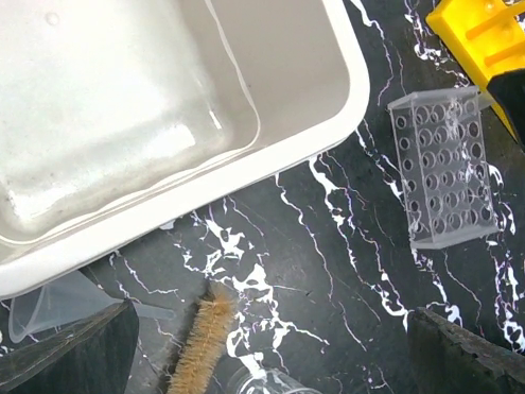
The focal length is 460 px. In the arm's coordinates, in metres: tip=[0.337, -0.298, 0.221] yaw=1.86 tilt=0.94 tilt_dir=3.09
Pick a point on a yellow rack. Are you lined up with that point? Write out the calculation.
Yellow rack: at (491, 47)
Going straight down, the gripper lands at: (156, 281)
Error right in the image ≈ 0.312 m
Error up in the image ≈ 0.219 m
Image right, in the arm's axes = (cos(yaw), sin(yaw)) = (cos(1.86), sin(1.86)) = (-0.285, 0.958)
Image up, in the arm's axes = (-sin(yaw), cos(yaw)) = (-0.958, -0.285)
Move = error right × image right + error up × image up = 0.312 × (-0.285, 0.958) + 0.219 × (-0.958, -0.285) = (-0.299, 0.236) m
Goal = tip + move = (0.337, -0.298) + (-0.299, 0.236) = (0.038, -0.062) m
Length of the move = √((-0.299)² + 0.236²) = 0.381 m
Lined up (within 0.02 m)? 0.381 ≥ 0.02, so no
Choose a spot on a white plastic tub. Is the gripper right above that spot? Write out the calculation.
White plastic tub: at (48, 121)
Going straight down, the gripper lands at: (156, 281)
Error right in the image ≈ -0.071 m
Error up in the image ≈ 0.107 m
Image right, in the arm's axes = (cos(yaw), sin(yaw)) = (cos(1.86), sin(1.86)) = (-0.285, 0.958)
Image up, in the arm's axes = (-sin(yaw), cos(yaw)) = (-0.958, -0.285)
Move = error right × image right + error up × image up = -0.071 × (-0.285, 0.958) + 0.107 × (-0.958, -0.285) = (-0.082, -0.099) m
Goal = tip + move = (0.337, -0.298) + (-0.082, -0.099) = (0.255, -0.397) m
Length of the move = √((-0.082)² + (-0.099)²) = 0.129 m
Lined up (within 0.02 m)? 0.129 ≥ 0.02, so no
